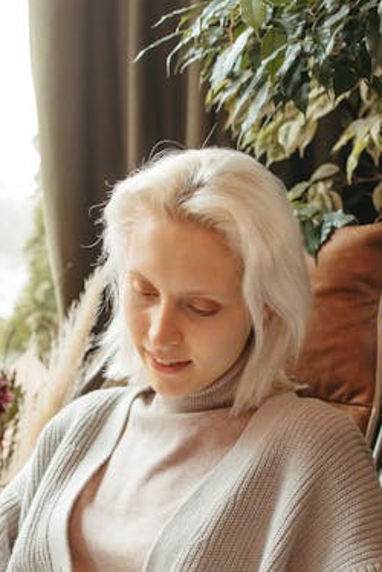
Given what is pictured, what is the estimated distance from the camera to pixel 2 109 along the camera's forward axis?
2.99 meters

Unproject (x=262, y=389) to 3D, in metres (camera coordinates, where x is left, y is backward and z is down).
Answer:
(-0.09, -1.43, 0.13)

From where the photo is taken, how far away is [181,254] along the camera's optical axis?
1389 millimetres

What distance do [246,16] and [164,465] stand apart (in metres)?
0.63

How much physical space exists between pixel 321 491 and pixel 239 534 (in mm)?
107

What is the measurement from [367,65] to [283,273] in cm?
40

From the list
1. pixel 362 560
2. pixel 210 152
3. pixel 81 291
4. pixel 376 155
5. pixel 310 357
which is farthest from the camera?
pixel 81 291

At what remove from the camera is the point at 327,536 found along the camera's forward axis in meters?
1.28

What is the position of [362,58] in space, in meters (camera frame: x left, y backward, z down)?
(-0.24, -1.63, -0.32)

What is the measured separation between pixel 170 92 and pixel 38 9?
350 millimetres

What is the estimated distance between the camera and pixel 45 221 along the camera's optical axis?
2608 millimetres

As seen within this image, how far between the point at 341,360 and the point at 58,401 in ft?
2.15

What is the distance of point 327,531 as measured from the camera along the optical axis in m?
1.28

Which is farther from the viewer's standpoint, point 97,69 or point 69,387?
point 97,69

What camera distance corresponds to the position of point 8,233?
10.1ft

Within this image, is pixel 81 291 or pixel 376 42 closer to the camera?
pixel 376 42

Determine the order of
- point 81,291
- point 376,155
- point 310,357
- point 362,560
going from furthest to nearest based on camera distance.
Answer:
1. point 81,291
2. point 376,155
3. point 310,357
4. point 362,560

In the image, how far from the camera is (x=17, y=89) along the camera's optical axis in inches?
117

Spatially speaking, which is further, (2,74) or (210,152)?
(2,74)

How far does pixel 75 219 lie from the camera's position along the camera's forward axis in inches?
100

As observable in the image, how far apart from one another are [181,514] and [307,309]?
11.9 inches

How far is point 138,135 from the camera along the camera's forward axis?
8.40 ft

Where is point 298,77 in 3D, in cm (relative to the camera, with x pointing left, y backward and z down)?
(-16, -175, -32)
